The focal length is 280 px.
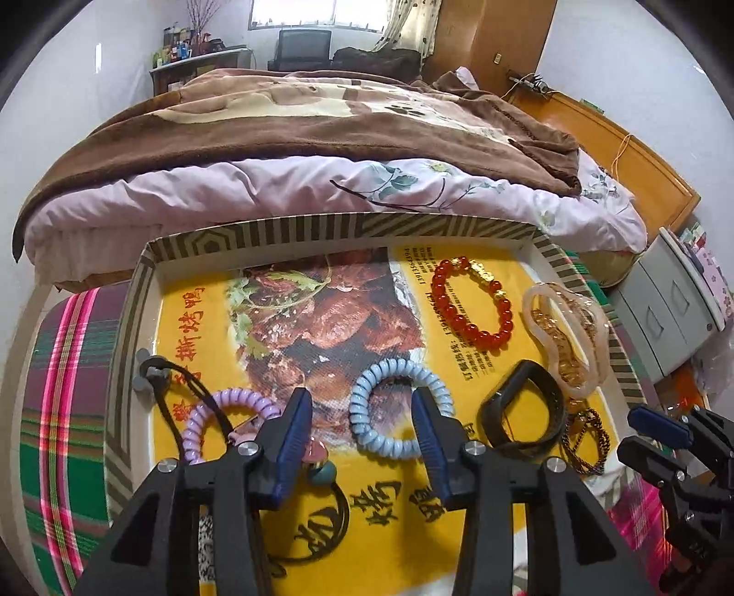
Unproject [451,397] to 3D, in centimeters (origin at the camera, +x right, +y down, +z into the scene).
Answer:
(4.9, 4.3, 14.8)

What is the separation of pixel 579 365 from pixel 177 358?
262 mm

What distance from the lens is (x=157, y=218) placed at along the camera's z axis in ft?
1.090

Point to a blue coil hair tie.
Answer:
(392, 450)

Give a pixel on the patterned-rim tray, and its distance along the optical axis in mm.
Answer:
(349, 227), 187 mm

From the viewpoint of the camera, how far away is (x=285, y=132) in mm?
441

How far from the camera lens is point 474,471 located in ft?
0.226

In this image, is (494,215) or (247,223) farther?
(494,215)

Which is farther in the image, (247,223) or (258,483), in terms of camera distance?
(247,223)

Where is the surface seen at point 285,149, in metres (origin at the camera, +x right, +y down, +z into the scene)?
(-0.131, -0.285, 0.395)

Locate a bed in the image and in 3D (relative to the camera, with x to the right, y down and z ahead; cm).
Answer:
[321,184], at (-6.2, -20.1, 37.8)

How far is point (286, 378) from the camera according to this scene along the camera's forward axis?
14.0 cm

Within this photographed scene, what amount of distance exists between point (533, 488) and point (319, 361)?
0.118 meters

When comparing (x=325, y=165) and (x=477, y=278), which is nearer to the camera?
(x=477, y=278)

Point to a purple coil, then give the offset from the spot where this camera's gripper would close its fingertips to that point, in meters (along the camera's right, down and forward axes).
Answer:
(230,394), offset (-0.065, 0.001, -0.008)

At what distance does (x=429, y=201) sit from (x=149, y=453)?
46.4cm

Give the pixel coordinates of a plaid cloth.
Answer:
(60, 367)

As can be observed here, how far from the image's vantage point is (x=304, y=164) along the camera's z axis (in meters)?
0.379

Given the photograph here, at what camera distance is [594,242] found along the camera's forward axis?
1.887 ft

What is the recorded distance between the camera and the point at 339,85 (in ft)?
2.934

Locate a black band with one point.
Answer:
(493, 408)

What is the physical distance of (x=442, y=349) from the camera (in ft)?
0.543

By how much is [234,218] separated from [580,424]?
477 millimetres
